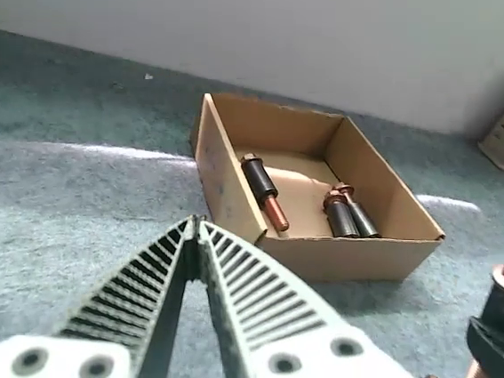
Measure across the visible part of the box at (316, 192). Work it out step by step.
Actual size: about 20.5 cm
Opposite edges: (199, 116), (422, 262)
Size in pixels = sqrt((422 - 199)^2 + (262 - 116)^2) = 267 px
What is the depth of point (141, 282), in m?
0.100
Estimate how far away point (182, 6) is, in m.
0.421
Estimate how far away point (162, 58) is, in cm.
45.3
